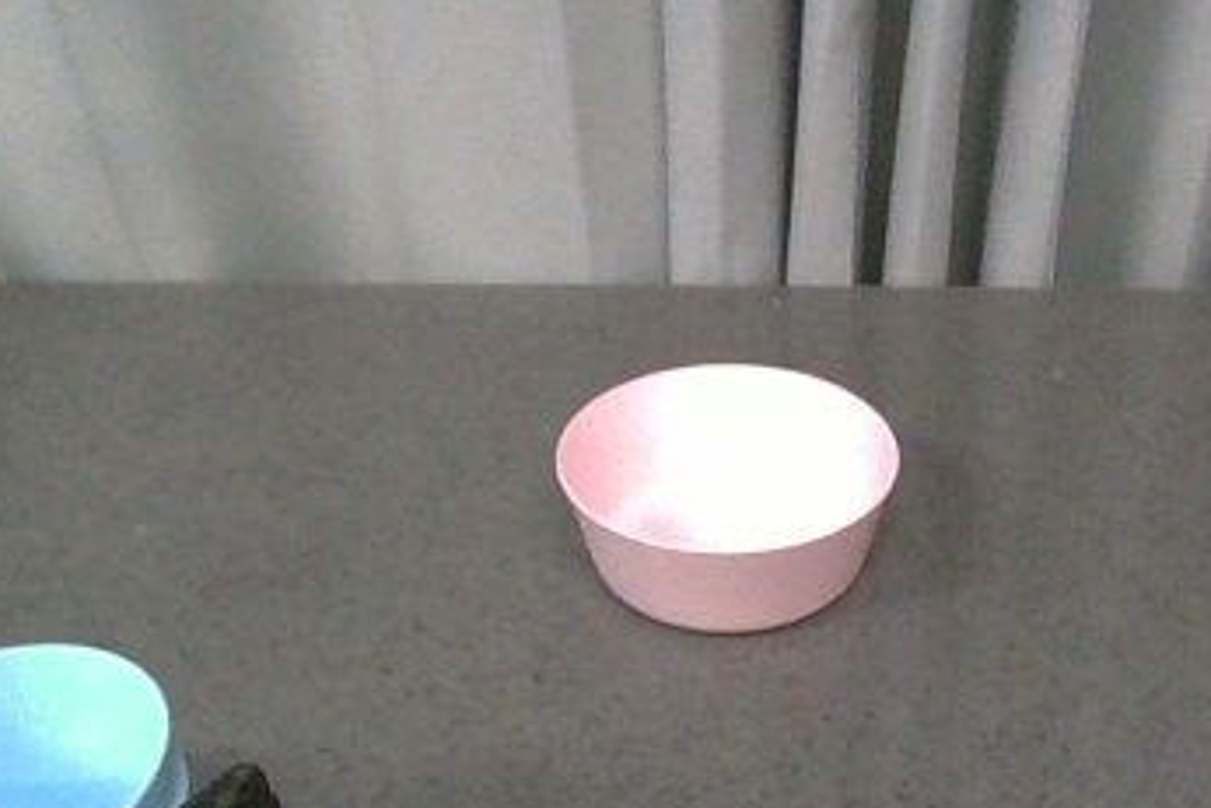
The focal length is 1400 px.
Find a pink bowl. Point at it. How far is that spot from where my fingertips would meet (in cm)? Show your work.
Where the fingertips would meet: pixel (845, 798), depth ≈ 10.0 cm
Pink bowl: pixel (722, 484), depth ≈ 54.1 cm
Ahead = object depth - fingertip depth = 54.1 - 10.0 = 44.1 cm
Right of the fingertips ≈ -1.3 cm
Down from the fingertips ≈ -2.3 cm
Total distance = √(ahead² + right² + down²) = √(44.1² + (-1.3)² + (-2.3)²) = 44.2 cm
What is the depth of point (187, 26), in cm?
65.7
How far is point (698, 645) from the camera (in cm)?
47.4
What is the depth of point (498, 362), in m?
0.645
